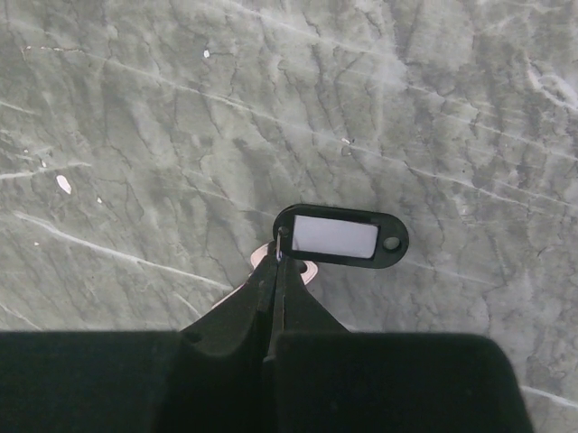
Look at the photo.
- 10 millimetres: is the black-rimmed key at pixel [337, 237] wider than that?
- Yes.
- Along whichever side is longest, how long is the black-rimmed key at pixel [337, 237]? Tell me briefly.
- The overall length of the black-rimmed key at pixel [337, 237] works out to 49 millimetres.
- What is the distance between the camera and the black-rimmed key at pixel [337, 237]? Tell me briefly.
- The estimated depth of the black-rimmed key at pixel [337, 237] from the camera is 142 millimetres.
